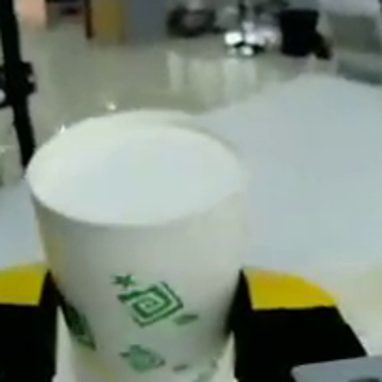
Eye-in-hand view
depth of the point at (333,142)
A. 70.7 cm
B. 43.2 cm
A

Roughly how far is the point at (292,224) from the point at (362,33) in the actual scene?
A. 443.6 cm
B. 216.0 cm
B

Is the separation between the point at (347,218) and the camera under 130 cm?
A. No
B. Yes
B

